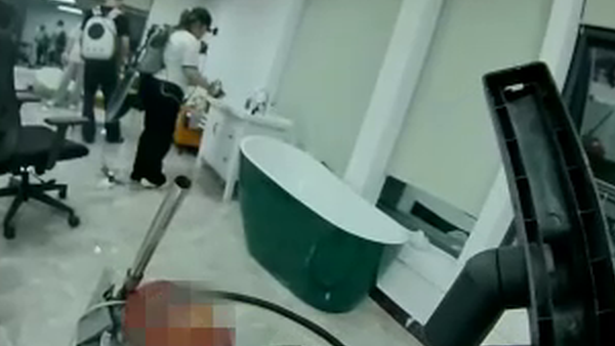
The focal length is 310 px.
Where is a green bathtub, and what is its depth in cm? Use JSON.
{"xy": [324, 226], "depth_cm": 147.3}
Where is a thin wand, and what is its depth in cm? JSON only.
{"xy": [148, 236], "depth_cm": 57.4}
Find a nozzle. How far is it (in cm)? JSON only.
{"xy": [556, 218], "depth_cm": 13.7}
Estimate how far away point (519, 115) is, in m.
0.167
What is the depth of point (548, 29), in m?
1.141
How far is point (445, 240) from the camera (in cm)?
195.6
